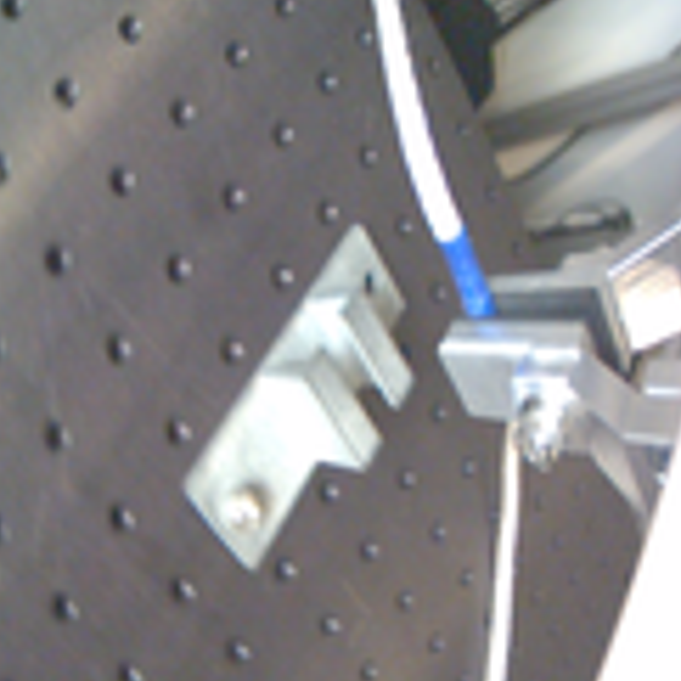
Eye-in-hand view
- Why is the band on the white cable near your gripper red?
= The band on the white cable is blue, not red.
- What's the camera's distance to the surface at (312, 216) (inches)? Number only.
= 7.6
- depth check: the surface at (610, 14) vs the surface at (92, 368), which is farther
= surface at (610, 14)
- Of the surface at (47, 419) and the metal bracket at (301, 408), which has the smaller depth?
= surface at (47, 419)
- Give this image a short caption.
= A notched metal piece sits on a dark board dotted with holes, next to a metal gripper.
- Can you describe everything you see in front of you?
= A dark surface with a regular grid of holes fills most of the view, and a silver metal piece with two raised prongs is mounted on it. On the right is a metal clamp-like mechanism, with a white cable that has a blue section running down to it. Pale and grey shapes are blurred in the upper right background.
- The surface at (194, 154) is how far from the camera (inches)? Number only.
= 6.6
